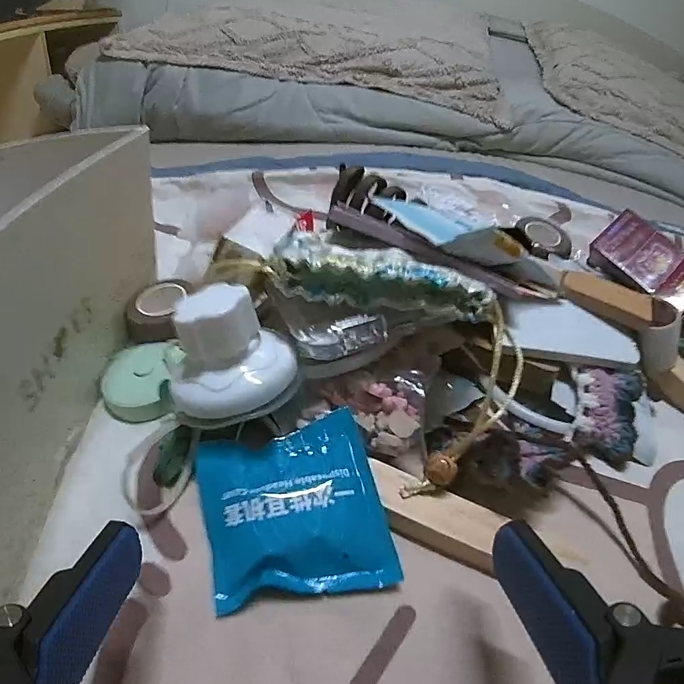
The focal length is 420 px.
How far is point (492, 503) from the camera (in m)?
0.15
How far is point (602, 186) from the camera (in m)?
0.50
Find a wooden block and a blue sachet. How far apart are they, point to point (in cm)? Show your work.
Wooden block: at (605, 299), depth ≈ 17.8 cm
Blue sachet: at (292, 512), depth ≈ 13.5 cm
Gap across the image ≈ 18.4 cm
Depth gap = 17.8 − 13.5 = 4.3 cm
Total distance = √(gap across the image² + depth gap²) = √(18.4² + 4.3²) = 18.9 cm
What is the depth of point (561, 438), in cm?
15.1
